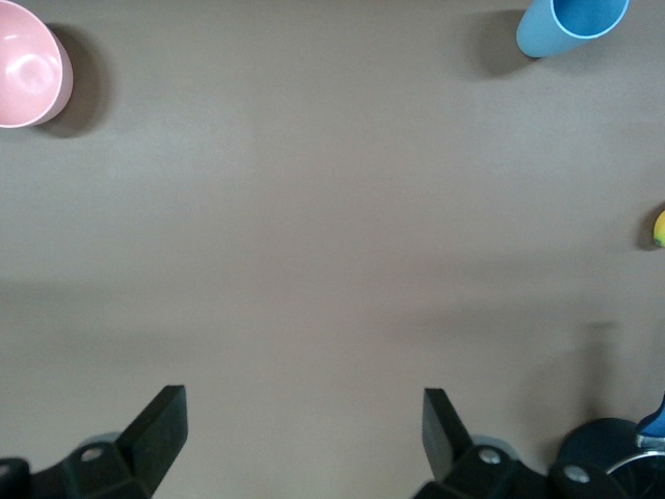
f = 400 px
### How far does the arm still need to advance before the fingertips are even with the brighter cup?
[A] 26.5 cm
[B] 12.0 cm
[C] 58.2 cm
A

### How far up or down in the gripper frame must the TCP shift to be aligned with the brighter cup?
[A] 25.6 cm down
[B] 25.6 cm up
B

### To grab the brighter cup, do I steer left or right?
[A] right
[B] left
A

